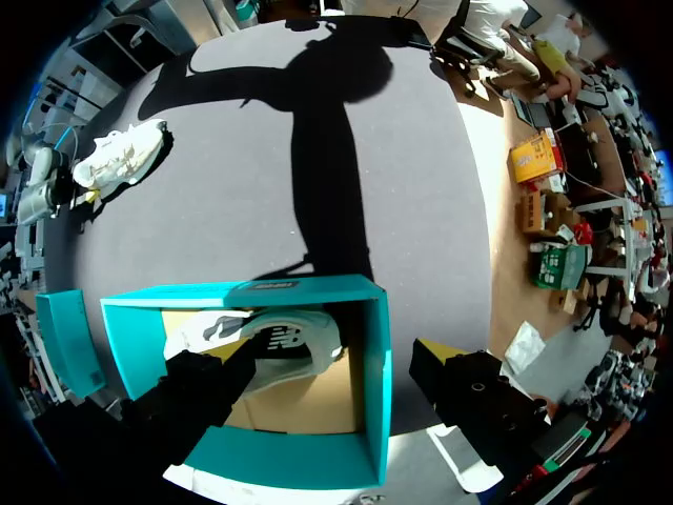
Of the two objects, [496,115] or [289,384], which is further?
[496,115]

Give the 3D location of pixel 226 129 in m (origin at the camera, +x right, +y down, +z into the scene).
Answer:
(-0.189, -0.224, 0.310)

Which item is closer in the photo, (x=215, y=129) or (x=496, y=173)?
(x=215, y=129)

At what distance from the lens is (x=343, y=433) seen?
1.024 feet

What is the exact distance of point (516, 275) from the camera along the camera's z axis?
108.8 cm

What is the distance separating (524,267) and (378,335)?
1.518m

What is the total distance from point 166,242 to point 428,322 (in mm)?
464

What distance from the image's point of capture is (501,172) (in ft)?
3.477

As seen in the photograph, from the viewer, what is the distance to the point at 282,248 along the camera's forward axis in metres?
0.315

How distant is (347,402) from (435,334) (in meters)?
0.184

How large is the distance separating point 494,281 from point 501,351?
0.533 meters

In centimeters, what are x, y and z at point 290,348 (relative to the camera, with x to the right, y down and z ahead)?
(-5.7, 11.8, 26.8)

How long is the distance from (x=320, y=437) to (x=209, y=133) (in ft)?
1.916

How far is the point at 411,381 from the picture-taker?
0.320m

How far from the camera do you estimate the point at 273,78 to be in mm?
309

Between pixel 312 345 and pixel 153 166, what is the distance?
0.451 metres

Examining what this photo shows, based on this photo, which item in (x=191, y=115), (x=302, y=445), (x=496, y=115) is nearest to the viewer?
(x=302, y=445)

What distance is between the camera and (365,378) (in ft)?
0.996

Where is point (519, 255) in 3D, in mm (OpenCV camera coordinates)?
(1213, -18, 1084)

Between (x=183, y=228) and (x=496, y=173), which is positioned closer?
(x=183, y=228)

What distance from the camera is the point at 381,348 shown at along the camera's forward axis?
0.183 m

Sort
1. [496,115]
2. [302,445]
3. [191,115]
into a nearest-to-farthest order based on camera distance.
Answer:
[302,445]
[191,115]
[496,115]

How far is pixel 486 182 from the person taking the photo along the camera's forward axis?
3.475ft
